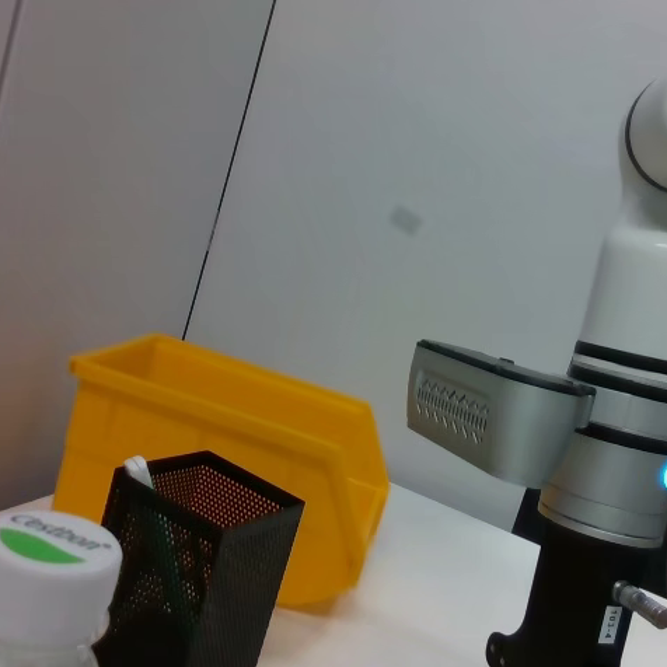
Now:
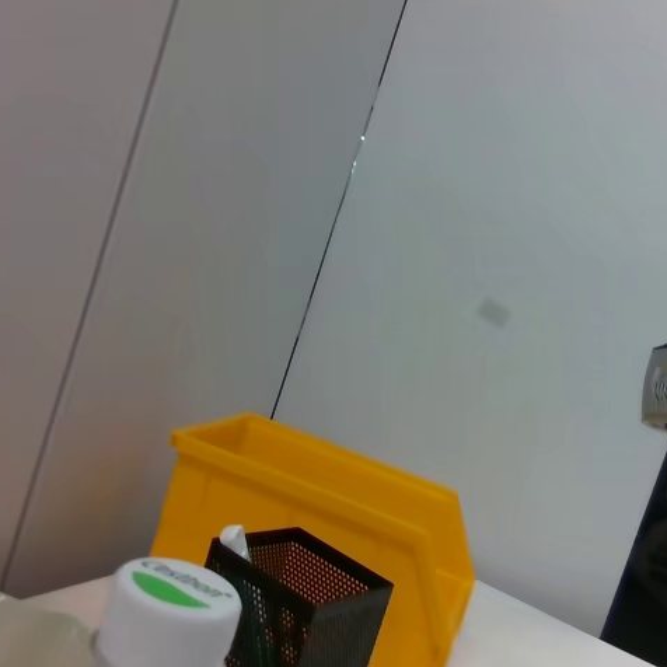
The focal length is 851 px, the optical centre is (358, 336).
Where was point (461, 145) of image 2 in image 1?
[368, 44]
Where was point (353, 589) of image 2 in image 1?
[265, 508]
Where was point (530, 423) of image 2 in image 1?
[443, 331]
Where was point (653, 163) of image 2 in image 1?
[562, 62]
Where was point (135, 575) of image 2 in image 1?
[2, 532]
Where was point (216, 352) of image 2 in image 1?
[118, 270]
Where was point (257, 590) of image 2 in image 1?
[163, 518]
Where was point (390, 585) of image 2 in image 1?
[301, 502]
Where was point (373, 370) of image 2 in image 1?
[286, 283]
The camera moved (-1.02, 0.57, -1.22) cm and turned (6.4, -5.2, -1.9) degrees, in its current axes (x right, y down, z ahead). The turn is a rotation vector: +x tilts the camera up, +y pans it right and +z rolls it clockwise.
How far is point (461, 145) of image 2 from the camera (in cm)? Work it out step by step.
Match in image 1: (368, 44)
Lens distortion: small
Without the rotation = (368, 44) rotated by (-6.4, 5.2, 1.9) degrees = (452, 147)
Disparity in x = 452 - 461 = -9 px, too small to triangulate
Depth ~ 88.8 cm
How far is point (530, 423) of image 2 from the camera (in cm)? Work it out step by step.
Match in image 1: (443, 331)
Lens distortion: small
Without the rotation = (443, 331) rotated by (-6.4, 5.2, 1.9) degrees = (521, 431)
Disparity in x = 521 - 530 = -9 px, too small to triangulate
Depth ~ 87.1 cm
